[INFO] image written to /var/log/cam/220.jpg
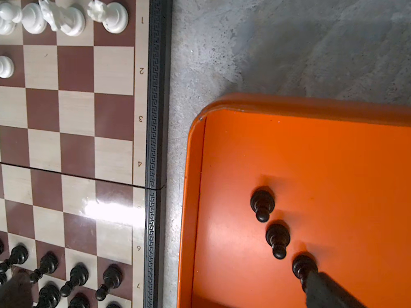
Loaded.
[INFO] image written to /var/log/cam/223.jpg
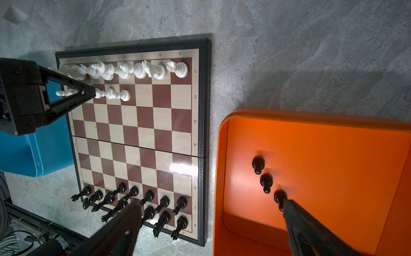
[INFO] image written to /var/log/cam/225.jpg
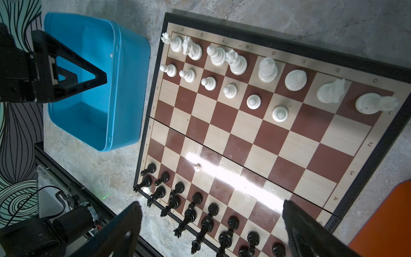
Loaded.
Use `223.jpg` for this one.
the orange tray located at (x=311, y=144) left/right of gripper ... Right.
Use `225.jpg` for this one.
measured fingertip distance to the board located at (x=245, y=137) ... 107 mm.
